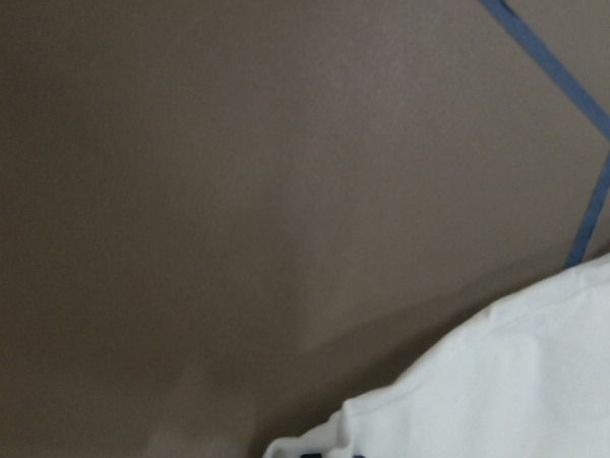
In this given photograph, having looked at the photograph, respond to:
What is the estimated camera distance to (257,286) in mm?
157

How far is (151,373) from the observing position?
0.145 metres

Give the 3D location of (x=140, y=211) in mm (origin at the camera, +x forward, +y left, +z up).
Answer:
(141, 49, 5)

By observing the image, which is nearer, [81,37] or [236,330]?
[81,37]

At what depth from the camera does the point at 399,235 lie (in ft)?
0.591

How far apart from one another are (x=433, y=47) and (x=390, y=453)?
15.4 cm

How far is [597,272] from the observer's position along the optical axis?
22.2cm

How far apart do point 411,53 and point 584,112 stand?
101 millimetres

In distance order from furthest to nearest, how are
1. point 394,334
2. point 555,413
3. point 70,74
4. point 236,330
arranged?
point 555,413 → point 394,334 → point 236,330 → point 70,74

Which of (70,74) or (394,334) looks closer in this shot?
(70,74)

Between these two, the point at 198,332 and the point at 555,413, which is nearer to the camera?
the point at 198,332

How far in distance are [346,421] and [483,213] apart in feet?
0.329

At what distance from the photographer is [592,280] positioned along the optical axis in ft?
0.725

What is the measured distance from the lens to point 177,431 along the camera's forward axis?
0.487 ft

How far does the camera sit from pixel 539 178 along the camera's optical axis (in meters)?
0.210

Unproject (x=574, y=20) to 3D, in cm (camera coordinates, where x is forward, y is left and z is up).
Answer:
(21.6, -12.3, 9.5)

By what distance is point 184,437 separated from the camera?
15.0 centimetres

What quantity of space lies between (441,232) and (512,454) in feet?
0.339

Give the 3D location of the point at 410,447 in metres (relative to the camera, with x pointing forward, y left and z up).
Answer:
(0.178, -0.040, -0.082)

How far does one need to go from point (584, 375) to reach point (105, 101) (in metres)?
0.232

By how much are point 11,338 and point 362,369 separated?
4.51 inches

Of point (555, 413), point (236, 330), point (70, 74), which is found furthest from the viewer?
point (555, 413)

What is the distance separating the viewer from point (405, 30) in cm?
17.7
